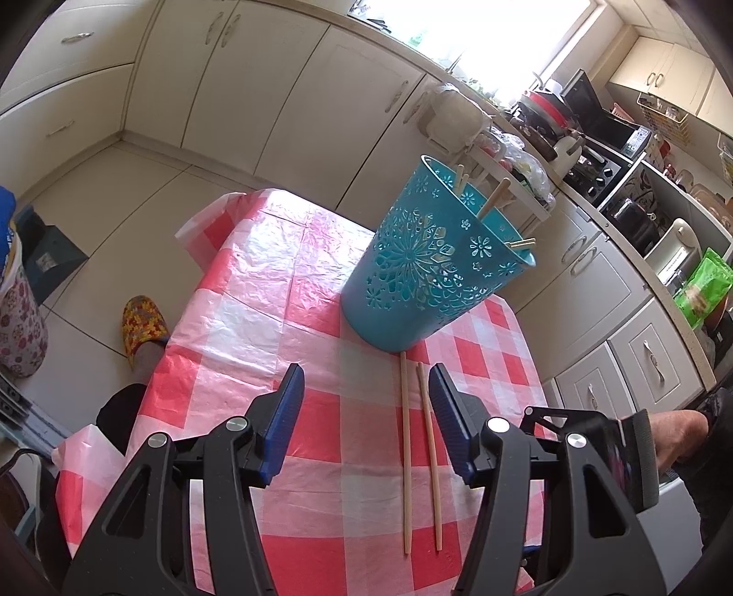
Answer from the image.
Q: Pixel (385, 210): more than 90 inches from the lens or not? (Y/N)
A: N
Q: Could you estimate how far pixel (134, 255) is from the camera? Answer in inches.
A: 23.3 inches
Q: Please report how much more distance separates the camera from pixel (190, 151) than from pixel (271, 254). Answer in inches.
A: 24.3 inches
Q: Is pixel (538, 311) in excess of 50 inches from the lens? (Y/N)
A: N
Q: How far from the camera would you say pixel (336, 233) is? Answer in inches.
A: 14.2 inches
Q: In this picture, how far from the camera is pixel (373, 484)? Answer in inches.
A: 7.0 inches
